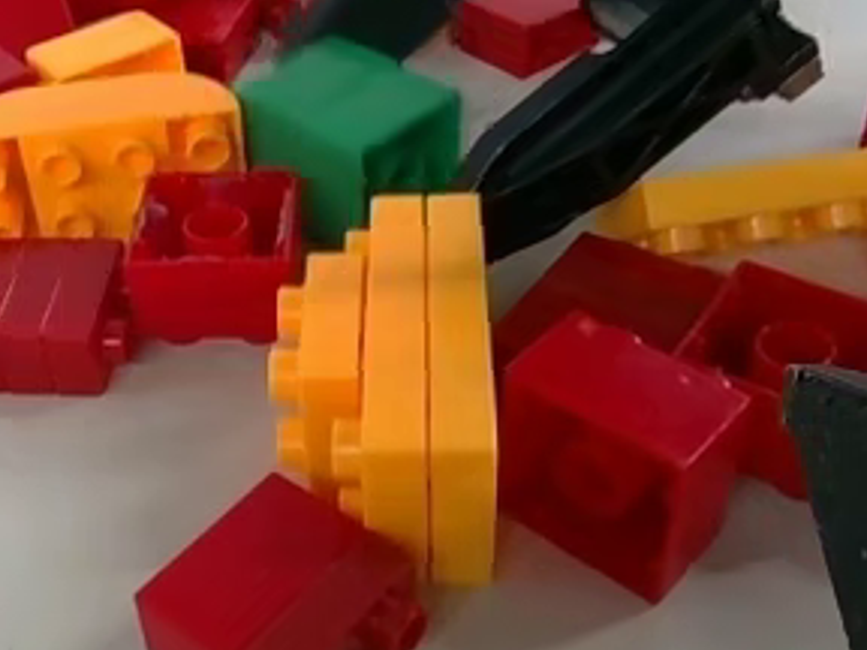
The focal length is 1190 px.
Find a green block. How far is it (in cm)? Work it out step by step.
Location: (365, 127)
Edge pixels: (283, 167), (437, 84)
Apparent span = √((437 − 283)² + (167 − 84)²) = 175 px
True span ≈ 3.7 cm
Distance = focal length × true span ÷ apparent span = 1190 × 3.7 ÷ 175 = 25.2 cm
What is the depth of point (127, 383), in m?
0.25
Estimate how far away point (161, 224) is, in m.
0.25
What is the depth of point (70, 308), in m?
0.24
